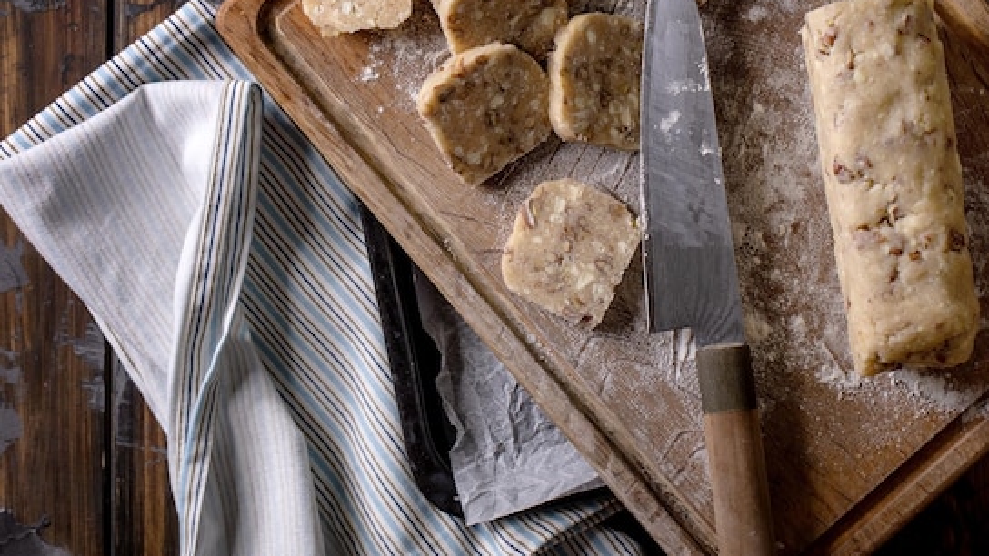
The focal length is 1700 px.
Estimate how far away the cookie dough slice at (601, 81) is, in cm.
75.7
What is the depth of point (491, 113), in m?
0.754
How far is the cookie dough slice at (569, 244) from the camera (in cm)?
75.9
